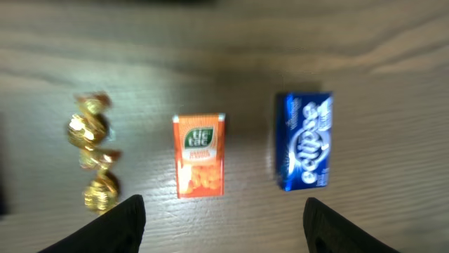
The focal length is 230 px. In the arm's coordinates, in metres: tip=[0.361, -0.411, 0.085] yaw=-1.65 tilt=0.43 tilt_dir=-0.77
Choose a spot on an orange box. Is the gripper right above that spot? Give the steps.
Orange box: at (198, 156)
Spot straight below the gripper: (198, 162)
Offset right in the image ≈ 0.001 m
Offset up in the image ≈ 0.005 m
Image right, in the arm's axes = (cos(yaw), sin(yaw)) = (cos(-1.65), sin(-1.65)) = (-0.079, -0.997)
Image up, in the arm's axes = (-sin(yaw), cos(yaw)) = (0.997, -0.079)
Move = offset right × image right + offset up × image up = 0.001 × (-0.079, -0.997) + 0.005 × (0.997, -0.079) = (0.005, -0.001) m
Goal = tip + move = (0.361, -0.411) + (0.005, -0.001) = (0.366, -0.412) m
Length of the move = √(0.005² + (-0.001)²) = 0.005 m
Lined up (within 0.02 m)? 0.005 < 0.02, so yes
